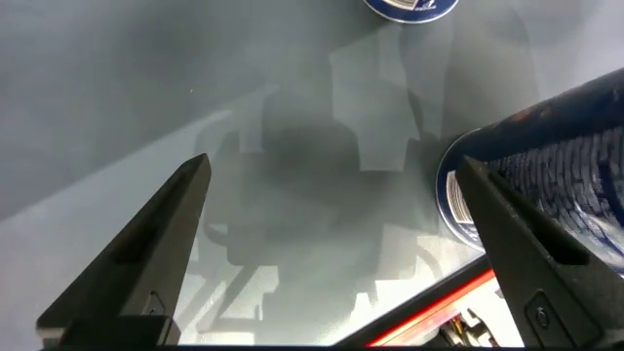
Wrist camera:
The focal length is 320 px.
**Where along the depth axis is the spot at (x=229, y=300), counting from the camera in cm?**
16.0 cm

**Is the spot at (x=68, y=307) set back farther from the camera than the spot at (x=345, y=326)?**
no

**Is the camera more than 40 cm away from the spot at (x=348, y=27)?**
no

